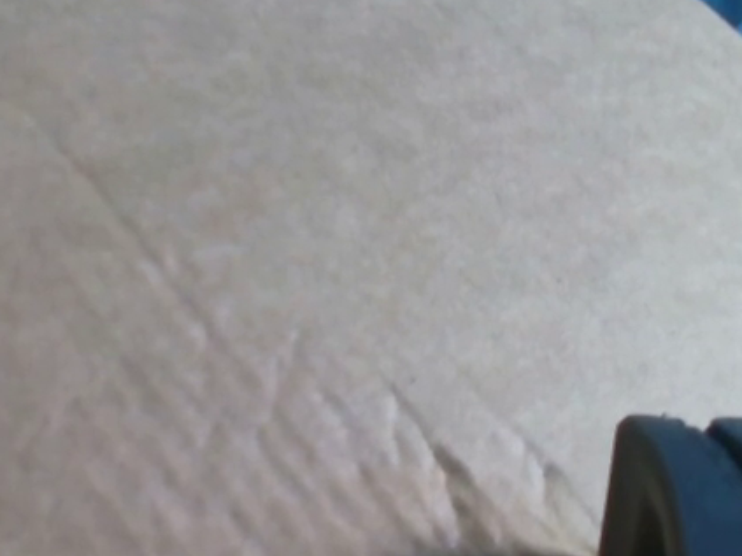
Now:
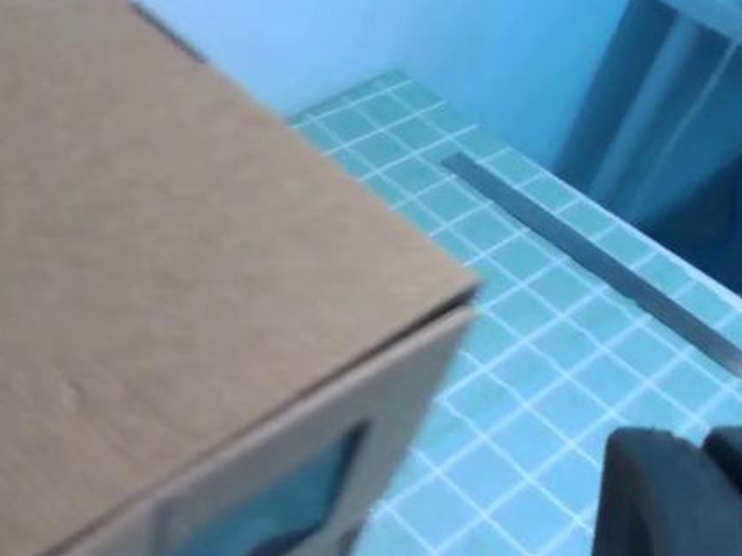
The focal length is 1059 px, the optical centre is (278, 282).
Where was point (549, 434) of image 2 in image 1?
hidden
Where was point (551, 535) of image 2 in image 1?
out of view
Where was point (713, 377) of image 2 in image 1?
out of view
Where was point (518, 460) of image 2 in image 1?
hidden
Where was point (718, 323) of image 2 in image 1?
out of view
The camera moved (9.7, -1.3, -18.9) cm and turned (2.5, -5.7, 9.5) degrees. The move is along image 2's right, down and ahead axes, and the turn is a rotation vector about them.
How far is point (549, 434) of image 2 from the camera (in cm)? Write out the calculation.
Match in image 1: hidden, so can't triangulate
Depth by eye ≈ 68.1 cm
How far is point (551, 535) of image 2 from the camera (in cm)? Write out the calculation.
Match in image 1: out of view, so can't triangulate
Depth by eye ≈ 62.9 cm
